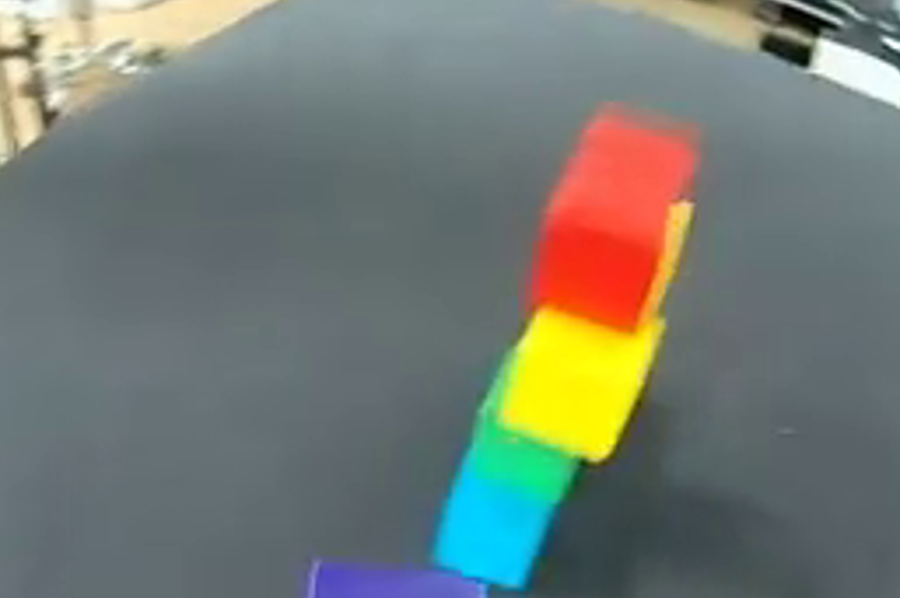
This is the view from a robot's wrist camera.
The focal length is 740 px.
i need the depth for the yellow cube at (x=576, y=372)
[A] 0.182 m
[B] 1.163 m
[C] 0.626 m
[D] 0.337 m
[A] 0.182 m

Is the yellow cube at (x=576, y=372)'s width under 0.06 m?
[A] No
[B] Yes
[B] Yes

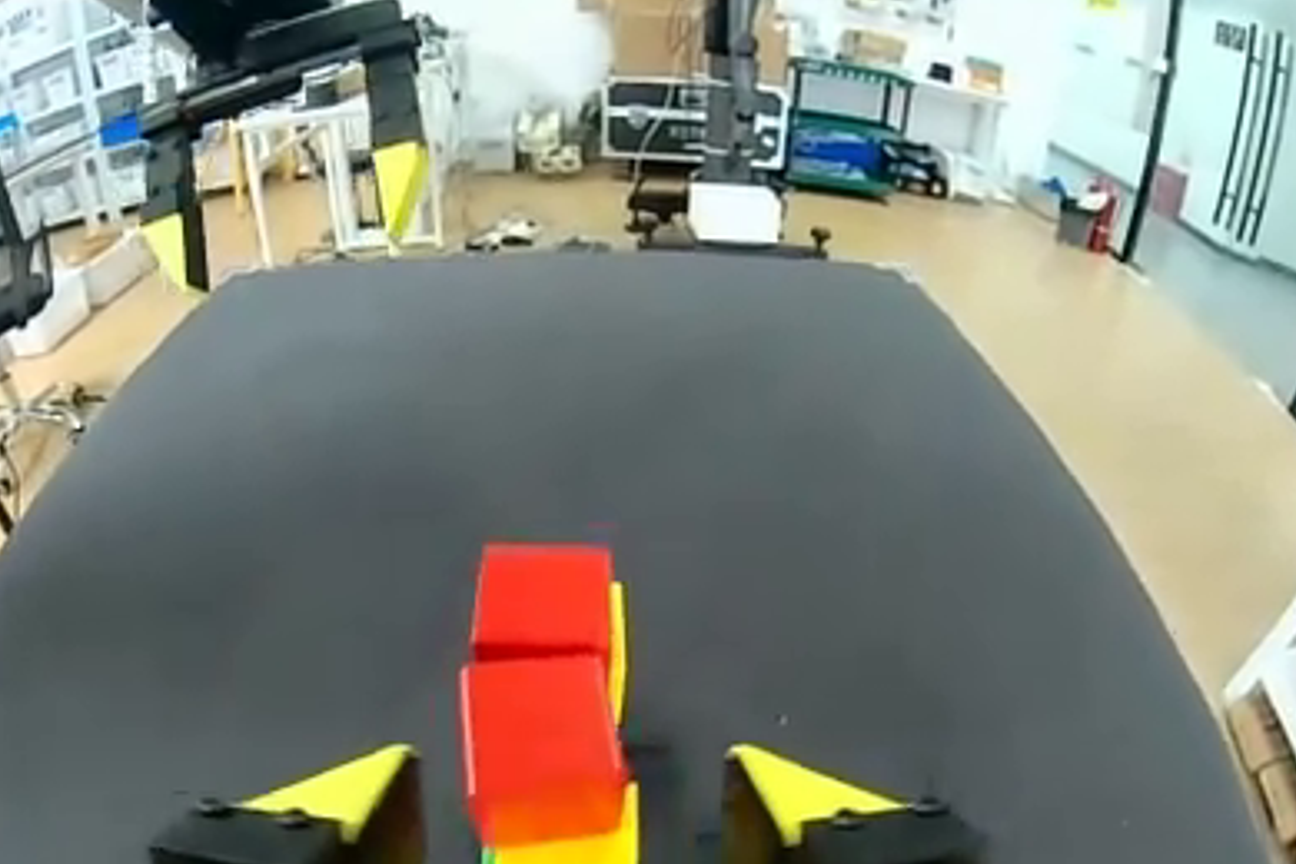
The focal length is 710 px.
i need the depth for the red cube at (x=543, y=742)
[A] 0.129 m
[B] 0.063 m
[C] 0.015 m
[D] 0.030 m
[A] 0.129 m

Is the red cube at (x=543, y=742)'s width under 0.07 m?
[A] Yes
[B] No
[A] Yes

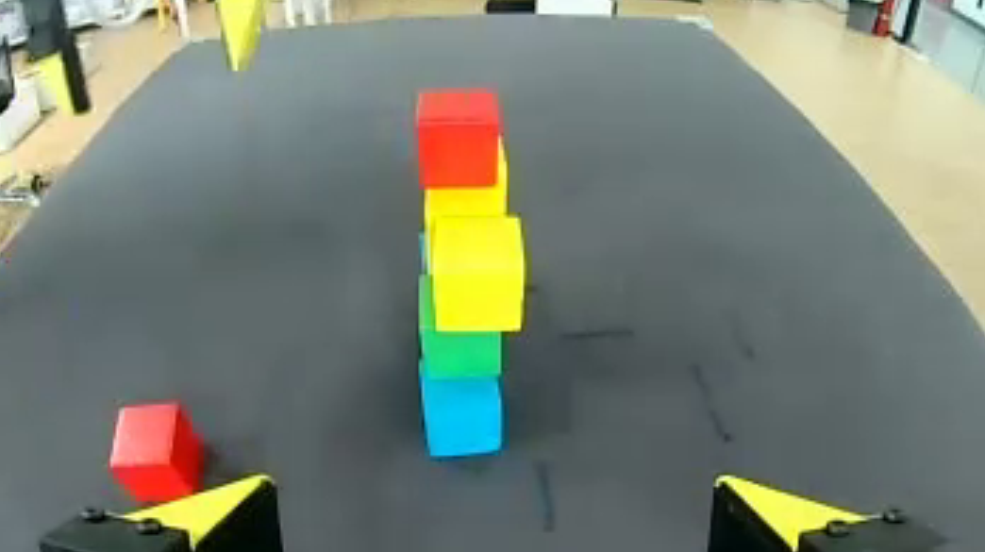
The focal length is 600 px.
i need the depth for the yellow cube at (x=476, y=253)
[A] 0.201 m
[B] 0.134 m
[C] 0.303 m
[A] 0.201 m

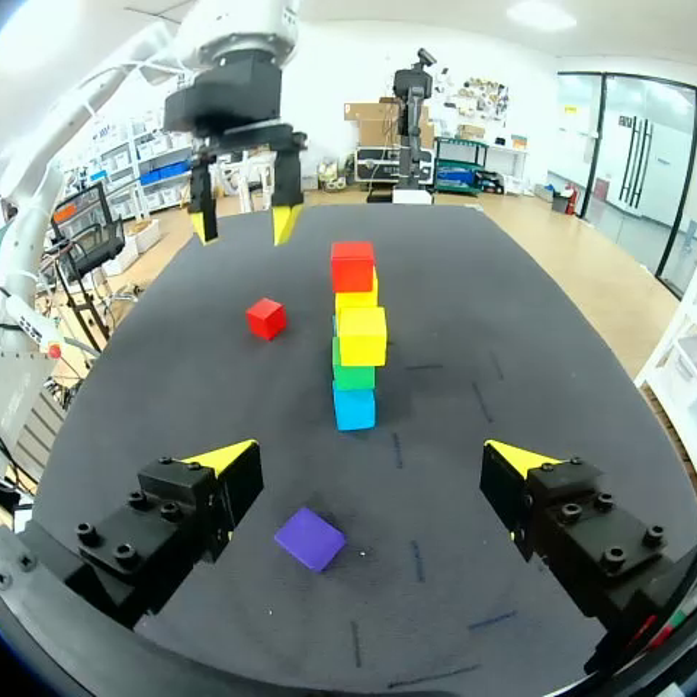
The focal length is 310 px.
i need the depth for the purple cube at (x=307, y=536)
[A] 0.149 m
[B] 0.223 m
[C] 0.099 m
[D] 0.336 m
[A] 0.149 m

